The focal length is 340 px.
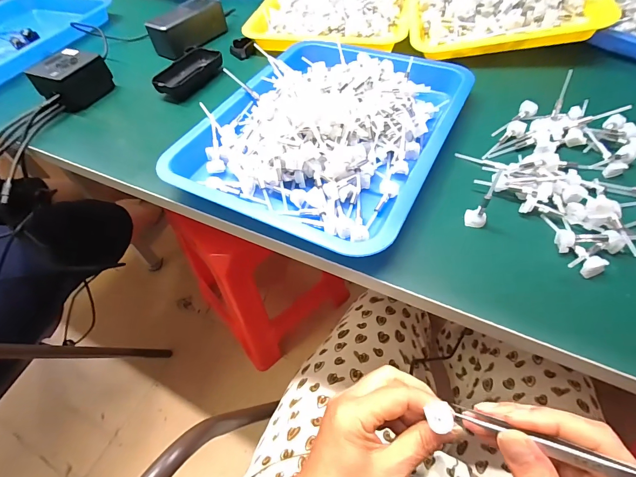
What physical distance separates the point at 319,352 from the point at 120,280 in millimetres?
936

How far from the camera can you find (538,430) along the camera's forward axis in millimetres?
189

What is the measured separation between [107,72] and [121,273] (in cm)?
84.3

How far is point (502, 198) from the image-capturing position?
33.9 cm

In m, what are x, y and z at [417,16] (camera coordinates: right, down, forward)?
(0.155, -0.346, 0.534)

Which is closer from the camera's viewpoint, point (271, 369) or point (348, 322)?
point (348, 322)

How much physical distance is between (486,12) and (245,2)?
0.441m

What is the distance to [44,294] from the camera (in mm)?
681

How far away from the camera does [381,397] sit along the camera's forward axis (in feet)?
0.768

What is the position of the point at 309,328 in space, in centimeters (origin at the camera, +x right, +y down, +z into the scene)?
(-2.6, 26.0, 98.1)

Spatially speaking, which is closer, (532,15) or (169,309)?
(532,15)

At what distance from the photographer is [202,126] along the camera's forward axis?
0.393 meters

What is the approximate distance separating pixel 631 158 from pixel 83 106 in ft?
2.222

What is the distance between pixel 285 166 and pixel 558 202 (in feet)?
0.866

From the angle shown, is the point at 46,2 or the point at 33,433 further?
the point at 33,433

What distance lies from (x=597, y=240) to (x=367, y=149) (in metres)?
0.221

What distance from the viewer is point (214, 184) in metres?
0.356

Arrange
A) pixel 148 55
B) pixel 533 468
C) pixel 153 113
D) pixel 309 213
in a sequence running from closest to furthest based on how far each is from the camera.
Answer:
pixel 533 468, pixel 309 213, pixel 153 113, pixel 148 55

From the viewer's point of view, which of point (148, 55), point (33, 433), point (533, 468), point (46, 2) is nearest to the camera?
point (533, 468)

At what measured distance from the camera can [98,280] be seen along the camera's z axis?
1122 millimetres

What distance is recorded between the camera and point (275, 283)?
3.674 ft

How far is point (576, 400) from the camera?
1.436 ft

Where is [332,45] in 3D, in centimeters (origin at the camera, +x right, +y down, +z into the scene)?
(2.1, -27.3, 48.4)
